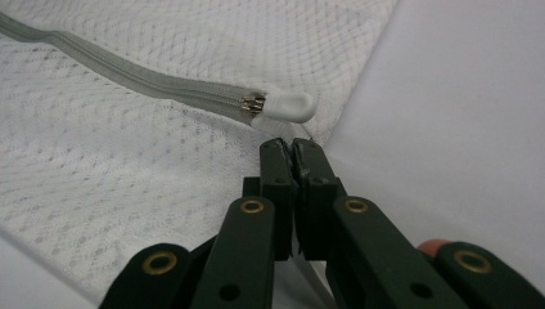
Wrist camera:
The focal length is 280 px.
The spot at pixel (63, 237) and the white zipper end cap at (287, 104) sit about 9 cm from each other.
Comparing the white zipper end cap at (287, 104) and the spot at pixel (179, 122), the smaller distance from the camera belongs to the white zipper end cap at (287, 104).
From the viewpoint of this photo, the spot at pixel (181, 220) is 10 cm away.
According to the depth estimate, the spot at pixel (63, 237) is 10 cm from the camera.
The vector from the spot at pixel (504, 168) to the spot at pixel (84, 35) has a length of 22 cm.
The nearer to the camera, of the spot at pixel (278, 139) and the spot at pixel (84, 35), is the spot at pixel (278, 139).
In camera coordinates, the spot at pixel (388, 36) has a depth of 17 cm.
